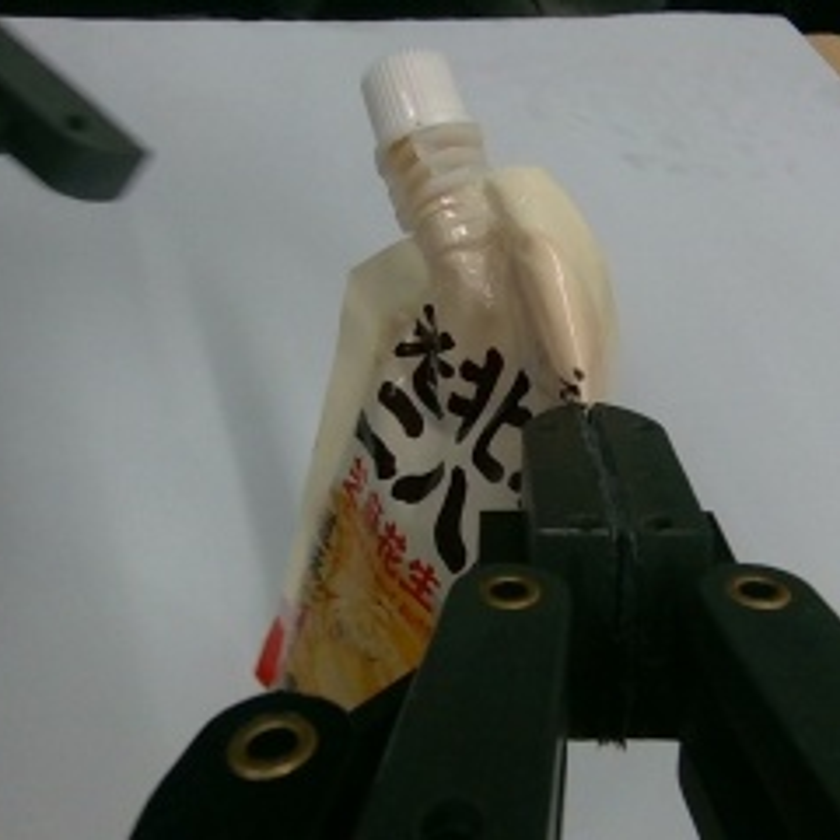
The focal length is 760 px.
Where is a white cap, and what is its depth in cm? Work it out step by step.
Position in the image: (411, 92)
Opposite edges: (400, 52), (422, 126)
Apparent size = √((422 - 400)² + (126 - 52)²) = 77 px
Physical size ≈ 1.1 cm
Depth = focal length × physical size / apparent size = 760 × 1.1 / 77 = 10.9 cm
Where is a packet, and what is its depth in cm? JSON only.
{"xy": [477, 309], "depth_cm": 10.9}
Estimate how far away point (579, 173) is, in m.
0.360
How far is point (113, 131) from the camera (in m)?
0.136
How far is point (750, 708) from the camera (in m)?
0.059
